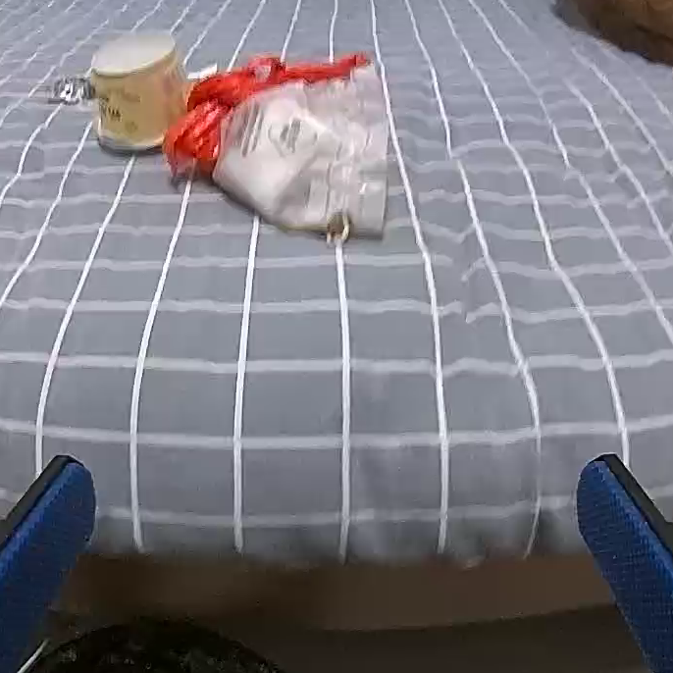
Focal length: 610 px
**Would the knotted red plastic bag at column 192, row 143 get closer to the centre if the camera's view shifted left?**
Yes

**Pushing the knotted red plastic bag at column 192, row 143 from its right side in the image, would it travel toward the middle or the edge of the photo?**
The edge

